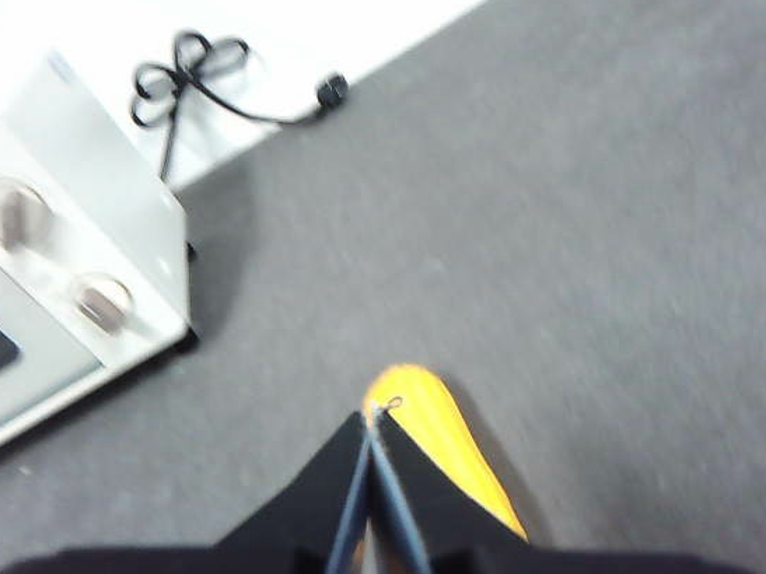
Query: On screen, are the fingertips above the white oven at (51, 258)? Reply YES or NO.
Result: NO
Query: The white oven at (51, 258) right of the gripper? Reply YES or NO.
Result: NO
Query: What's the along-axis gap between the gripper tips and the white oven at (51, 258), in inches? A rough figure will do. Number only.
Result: 10
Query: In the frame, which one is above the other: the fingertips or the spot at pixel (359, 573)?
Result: the fingertips
